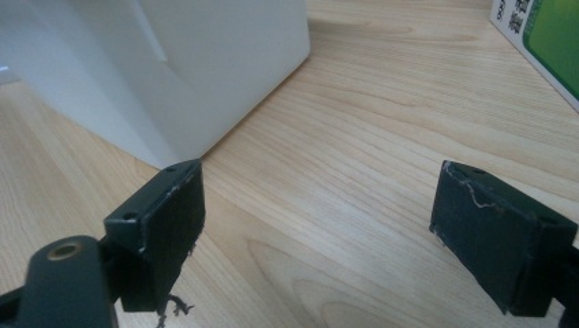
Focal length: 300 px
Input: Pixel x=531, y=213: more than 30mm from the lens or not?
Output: yes
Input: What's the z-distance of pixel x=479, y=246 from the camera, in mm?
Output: approx. 76mm
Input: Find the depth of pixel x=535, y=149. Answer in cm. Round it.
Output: approx. 15cm
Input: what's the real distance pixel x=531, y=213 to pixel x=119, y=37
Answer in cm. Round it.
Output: approx. 15cm
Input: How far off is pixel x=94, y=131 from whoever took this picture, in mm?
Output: approx. 221mm
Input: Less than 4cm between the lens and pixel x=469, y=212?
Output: no
